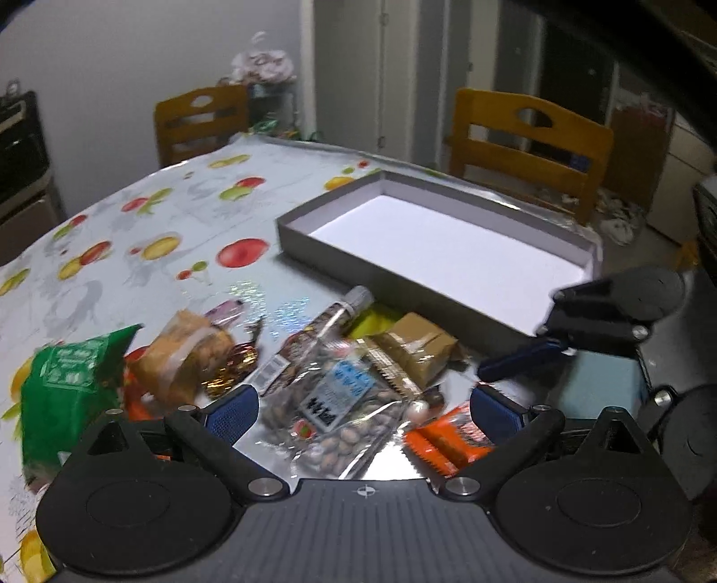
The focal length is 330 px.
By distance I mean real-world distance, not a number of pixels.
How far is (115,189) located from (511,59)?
370.7cm

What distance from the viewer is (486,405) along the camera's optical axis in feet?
0.421

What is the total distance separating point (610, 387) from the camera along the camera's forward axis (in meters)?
0.217

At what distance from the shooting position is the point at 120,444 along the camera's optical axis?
0.069 meters

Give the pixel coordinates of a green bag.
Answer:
(67, 386)

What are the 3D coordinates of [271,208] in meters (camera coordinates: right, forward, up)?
(-0.131, 0.435, 0.135)

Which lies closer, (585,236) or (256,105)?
(585,236)

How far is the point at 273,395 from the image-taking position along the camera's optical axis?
7.80 inches

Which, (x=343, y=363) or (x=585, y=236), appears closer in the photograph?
(x=343, y=363)

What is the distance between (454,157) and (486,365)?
0.776 meters

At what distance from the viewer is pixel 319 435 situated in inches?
7.43

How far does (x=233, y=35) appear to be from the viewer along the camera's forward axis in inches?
42.05

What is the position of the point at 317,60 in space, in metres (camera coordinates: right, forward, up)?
(-0.421, 2.272, 2.091)

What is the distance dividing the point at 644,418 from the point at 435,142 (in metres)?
2.913

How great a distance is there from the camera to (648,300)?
130 millimetres

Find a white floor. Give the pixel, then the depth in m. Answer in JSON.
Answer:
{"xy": [448, 251], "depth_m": 0.352}

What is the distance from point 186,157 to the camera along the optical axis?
1.218 metres

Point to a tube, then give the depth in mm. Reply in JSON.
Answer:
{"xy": [332, 319], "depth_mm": 251}

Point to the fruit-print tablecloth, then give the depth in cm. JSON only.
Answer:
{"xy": [179, 233], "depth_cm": 39.5}

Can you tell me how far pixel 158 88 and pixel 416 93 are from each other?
179.1 centimetres

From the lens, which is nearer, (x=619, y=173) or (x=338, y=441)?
(x=338, y=441)
